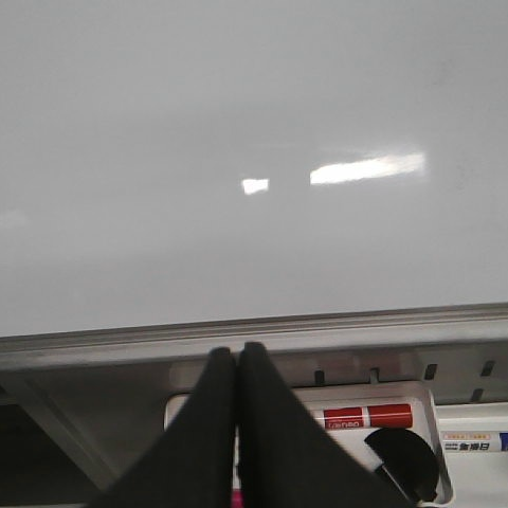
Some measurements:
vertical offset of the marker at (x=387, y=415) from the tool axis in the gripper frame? The gripper should go 18.9 cm down.
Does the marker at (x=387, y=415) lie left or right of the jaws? Should be right.
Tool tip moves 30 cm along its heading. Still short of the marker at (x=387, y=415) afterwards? no
